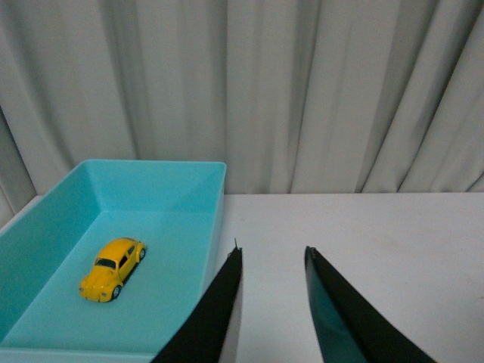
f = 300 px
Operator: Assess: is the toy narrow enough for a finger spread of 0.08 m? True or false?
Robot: True
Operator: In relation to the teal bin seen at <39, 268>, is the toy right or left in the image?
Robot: right
